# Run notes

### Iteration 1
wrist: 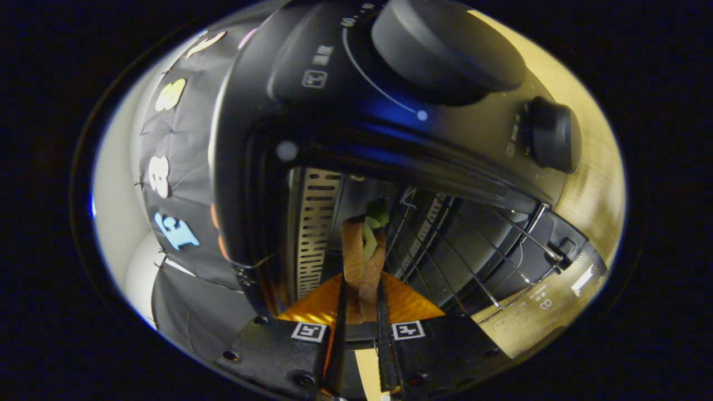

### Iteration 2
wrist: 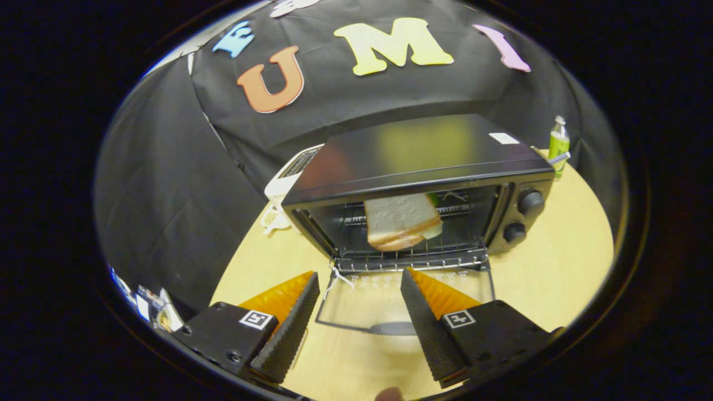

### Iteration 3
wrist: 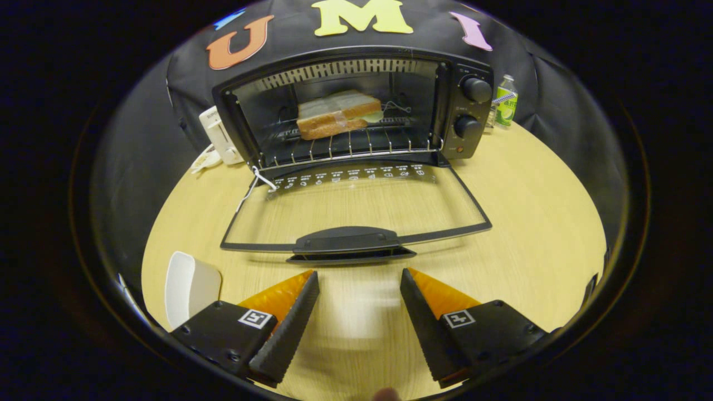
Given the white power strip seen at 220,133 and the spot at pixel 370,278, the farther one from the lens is the white power strip seen at 220,133.
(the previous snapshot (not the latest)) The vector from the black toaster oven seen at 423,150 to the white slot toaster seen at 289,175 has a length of 254 millimeters.
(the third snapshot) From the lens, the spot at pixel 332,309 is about 124 millimeters away.
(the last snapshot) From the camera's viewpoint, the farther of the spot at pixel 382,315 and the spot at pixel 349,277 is the spot at pixel 349,277.
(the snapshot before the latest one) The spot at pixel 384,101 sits 477 millimeters from the camera.
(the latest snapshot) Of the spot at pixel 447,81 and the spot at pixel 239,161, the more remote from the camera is the spot at pixel 239,161.
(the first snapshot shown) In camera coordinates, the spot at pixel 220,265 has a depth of 595 millimeters.
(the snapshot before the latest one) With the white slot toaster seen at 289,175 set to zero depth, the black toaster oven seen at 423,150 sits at -144 millimeters.
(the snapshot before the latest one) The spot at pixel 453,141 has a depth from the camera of 182 millimeters.
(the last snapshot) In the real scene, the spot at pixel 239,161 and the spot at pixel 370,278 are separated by 326 millimeters, point to point.
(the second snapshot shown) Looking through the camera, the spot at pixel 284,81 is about 447 millimeters away.
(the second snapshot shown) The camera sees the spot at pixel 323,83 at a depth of 455 millimeters.
